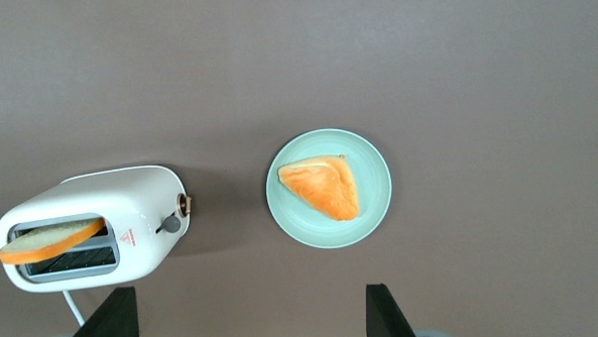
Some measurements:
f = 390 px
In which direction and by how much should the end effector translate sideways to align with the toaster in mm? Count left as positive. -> +176
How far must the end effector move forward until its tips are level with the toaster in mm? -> 355
